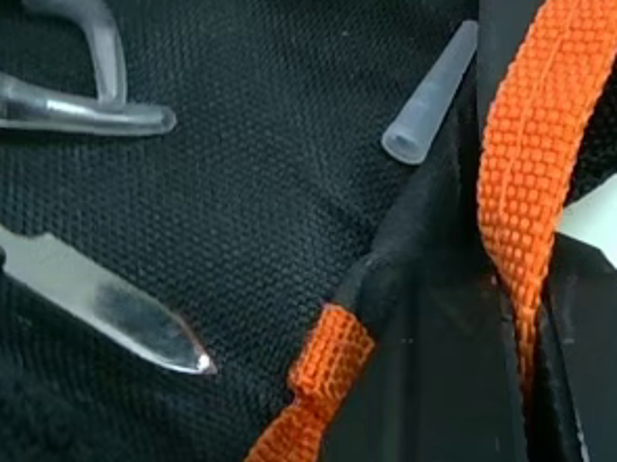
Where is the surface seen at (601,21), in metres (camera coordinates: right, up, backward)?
(0.035, 0.025, -0.094)

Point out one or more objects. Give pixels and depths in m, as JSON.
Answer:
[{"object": "metal blade", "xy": [95, 295], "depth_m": 0.095}]

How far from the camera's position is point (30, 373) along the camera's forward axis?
0.293 feet

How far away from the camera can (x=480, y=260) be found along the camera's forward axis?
8.2 centimetres

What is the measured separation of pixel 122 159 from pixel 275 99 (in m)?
0.021

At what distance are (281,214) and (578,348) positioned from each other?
0.146 ft

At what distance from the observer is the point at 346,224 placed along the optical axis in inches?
3.96

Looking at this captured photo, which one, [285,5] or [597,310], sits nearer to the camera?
[597,310]

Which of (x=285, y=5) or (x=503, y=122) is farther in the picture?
(x=285, y=5)

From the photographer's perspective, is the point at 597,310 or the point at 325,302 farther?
the point at 325,302

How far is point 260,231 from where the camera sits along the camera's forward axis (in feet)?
0.328

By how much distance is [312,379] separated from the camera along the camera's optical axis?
8.8cm

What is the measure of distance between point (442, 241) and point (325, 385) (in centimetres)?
2.0

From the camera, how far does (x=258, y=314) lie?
0.309ft

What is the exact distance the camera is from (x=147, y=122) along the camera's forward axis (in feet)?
0.351

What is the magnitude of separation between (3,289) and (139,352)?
1.6cm

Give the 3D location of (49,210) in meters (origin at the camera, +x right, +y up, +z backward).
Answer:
(-0.030, 0.003, -0.100)

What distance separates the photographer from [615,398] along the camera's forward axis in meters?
0.062
